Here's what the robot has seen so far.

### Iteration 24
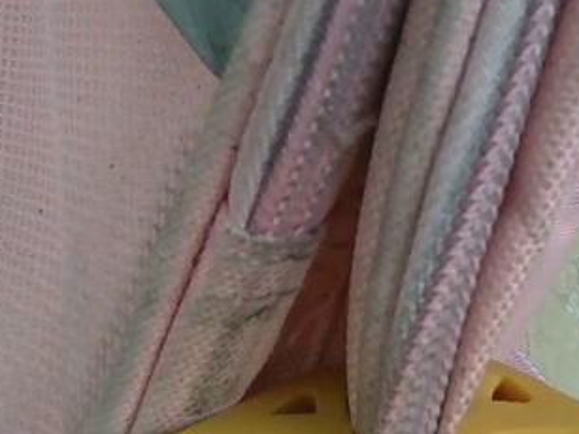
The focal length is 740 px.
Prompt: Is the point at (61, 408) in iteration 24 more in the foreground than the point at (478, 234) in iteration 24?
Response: nope


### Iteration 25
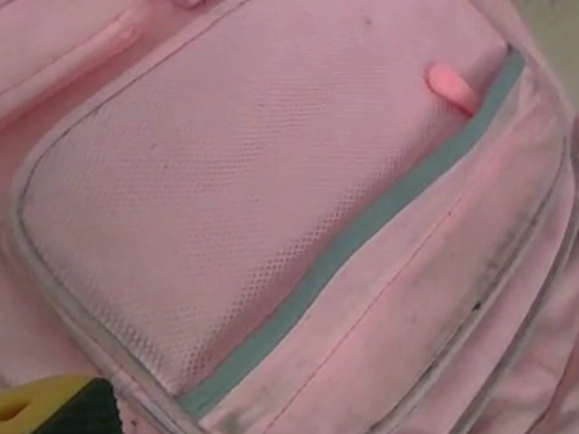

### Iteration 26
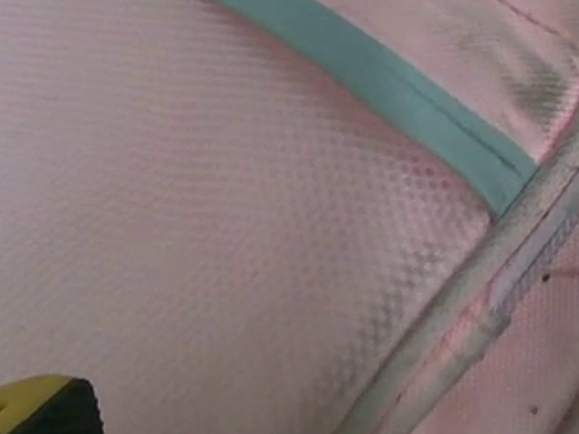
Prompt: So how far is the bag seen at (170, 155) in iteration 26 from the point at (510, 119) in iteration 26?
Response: 2.2 in

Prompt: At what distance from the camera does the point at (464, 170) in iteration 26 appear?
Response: 4.0 in

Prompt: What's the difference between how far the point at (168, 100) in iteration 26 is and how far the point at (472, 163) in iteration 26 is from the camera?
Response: 0.9 in

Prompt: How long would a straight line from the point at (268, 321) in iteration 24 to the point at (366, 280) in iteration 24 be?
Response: 0.5 in

